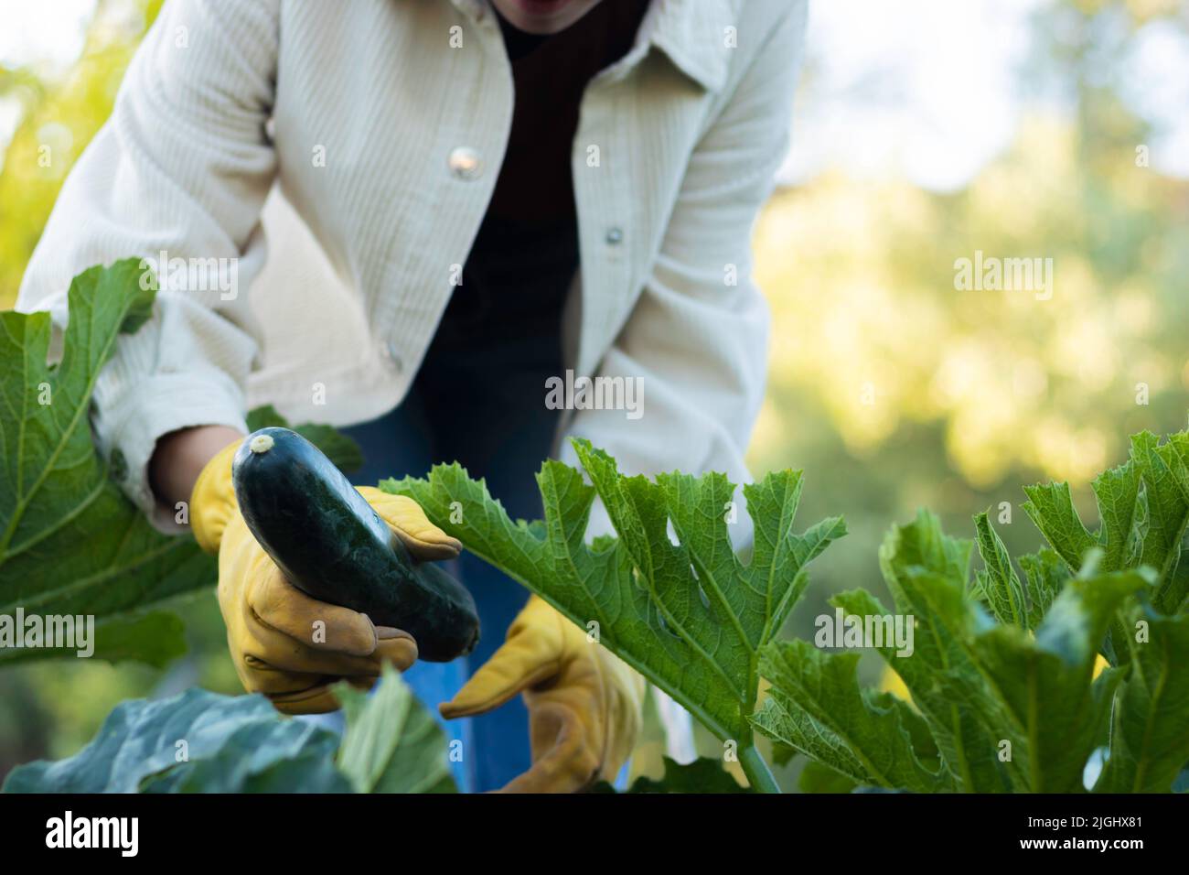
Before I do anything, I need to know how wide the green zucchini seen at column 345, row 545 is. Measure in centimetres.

6.3cm

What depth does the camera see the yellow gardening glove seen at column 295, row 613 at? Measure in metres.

1.309m

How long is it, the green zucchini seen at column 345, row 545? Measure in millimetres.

181mm

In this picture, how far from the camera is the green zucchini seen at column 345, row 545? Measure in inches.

48.3in

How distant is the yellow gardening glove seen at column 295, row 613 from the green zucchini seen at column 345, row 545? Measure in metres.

0.104m

